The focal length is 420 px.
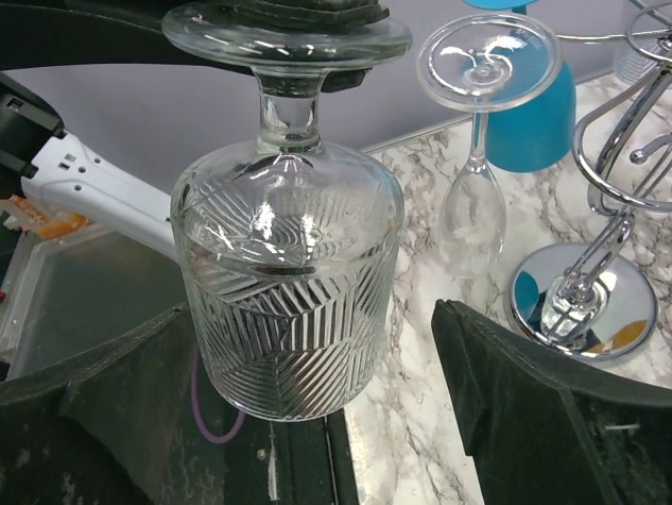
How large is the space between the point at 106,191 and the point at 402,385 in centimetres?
36.9

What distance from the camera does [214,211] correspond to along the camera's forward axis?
107mm

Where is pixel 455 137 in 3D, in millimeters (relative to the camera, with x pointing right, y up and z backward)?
(187, 179, -647)

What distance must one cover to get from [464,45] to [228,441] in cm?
47.1

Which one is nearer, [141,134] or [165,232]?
[165,232]

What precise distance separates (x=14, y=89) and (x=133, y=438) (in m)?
0.41

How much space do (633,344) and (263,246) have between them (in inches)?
17.70

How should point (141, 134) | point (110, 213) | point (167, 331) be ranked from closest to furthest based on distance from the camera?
point (167, 331), point (110, 213), point (141, 134)

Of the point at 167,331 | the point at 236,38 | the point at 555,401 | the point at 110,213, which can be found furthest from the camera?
the point at 110,213

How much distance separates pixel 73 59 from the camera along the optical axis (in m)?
0.12

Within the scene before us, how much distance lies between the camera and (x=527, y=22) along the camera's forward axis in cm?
21.0

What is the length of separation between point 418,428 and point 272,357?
0.37 metres

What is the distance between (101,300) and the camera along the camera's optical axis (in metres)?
0.69

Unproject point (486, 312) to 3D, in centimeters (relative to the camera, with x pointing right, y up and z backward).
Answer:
(17.7, -7.0, -48.5)

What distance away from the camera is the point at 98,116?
616mm

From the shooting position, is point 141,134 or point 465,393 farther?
point 141,134

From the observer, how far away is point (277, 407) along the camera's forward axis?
134 millimetres

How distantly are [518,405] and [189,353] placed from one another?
0.321ft

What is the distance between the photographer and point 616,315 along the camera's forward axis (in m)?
0.42

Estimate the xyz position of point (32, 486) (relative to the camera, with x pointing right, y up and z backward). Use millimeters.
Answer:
(-49, -38, -67)

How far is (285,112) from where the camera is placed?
10.3 centimetres

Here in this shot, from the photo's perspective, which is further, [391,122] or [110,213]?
[391,122]

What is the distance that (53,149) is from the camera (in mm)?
384
